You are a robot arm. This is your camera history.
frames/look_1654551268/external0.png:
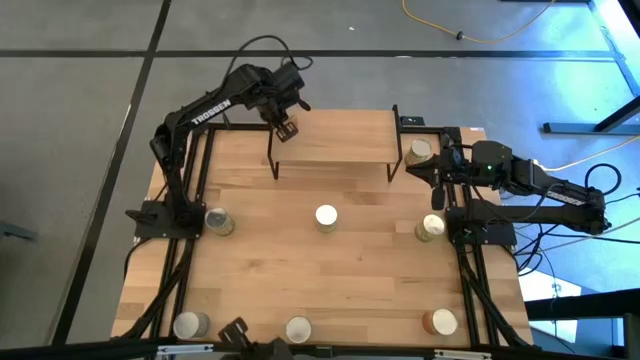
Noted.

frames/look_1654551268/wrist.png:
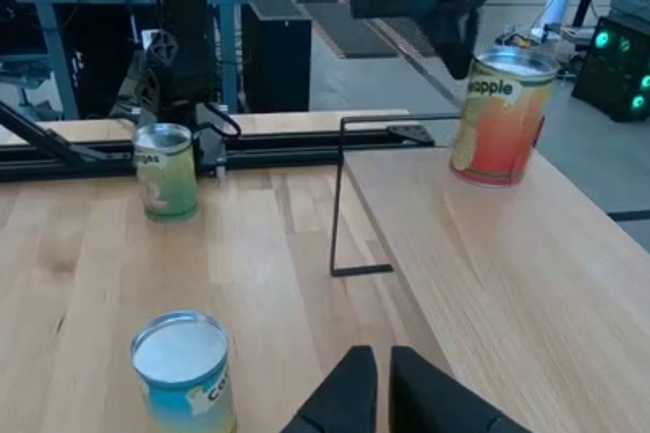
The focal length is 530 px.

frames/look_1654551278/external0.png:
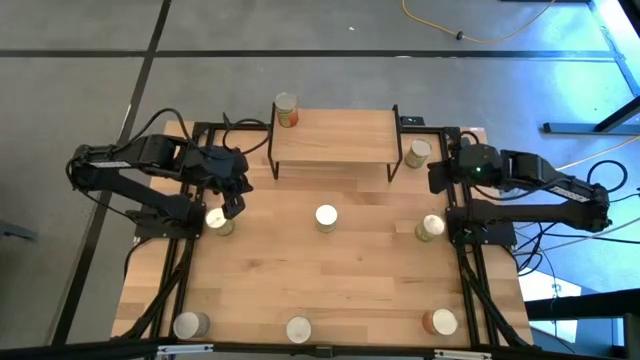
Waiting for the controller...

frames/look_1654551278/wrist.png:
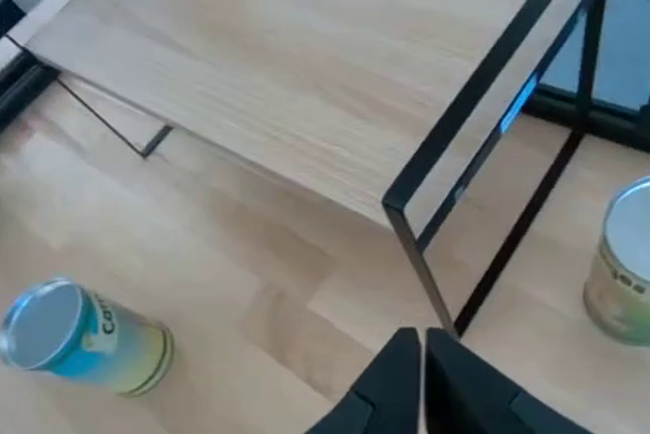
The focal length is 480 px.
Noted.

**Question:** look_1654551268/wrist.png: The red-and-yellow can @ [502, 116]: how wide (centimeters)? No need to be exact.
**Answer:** About 7 centimeters, judging by the image.

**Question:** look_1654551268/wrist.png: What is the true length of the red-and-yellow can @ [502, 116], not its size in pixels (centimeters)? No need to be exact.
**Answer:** Best guess, 11 centimeters.

